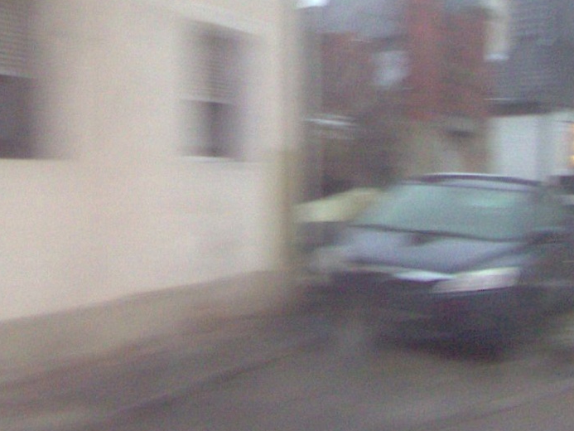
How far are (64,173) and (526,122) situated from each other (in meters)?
15.6

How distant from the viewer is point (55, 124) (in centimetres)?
563

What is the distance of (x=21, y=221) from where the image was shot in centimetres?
528

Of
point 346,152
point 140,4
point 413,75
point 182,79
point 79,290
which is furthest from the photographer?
point 413,75

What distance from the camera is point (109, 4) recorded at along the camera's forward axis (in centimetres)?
609

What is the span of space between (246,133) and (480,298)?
2684mm

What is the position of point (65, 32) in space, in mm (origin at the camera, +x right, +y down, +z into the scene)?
(-1569, -1260, 5666)

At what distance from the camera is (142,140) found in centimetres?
648

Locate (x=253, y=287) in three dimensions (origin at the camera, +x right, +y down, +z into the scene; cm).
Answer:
(-35, 66, 800)

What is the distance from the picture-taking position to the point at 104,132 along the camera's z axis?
19.9 ft

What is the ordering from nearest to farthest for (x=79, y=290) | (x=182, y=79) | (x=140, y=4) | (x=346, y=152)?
(x=79, y=290) → (x=140, y=4) → (x=182, y=79) → (x=346, y=152)

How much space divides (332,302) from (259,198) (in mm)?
1278

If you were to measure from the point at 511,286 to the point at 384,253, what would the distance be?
101cm

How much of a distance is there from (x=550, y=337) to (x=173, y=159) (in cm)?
399

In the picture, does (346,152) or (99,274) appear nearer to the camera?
(99,274)

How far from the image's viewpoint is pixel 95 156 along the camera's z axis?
5.99 meters

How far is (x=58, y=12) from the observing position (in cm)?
560

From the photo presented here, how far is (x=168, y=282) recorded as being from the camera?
688 centimetres

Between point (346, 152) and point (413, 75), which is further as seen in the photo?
point (413, 75)

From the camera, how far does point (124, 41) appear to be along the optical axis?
20.6ft

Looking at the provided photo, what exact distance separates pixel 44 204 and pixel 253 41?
3388mm

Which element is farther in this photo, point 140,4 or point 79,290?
point 140,4

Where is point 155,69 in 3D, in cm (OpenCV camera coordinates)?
(-108, -115, 663)
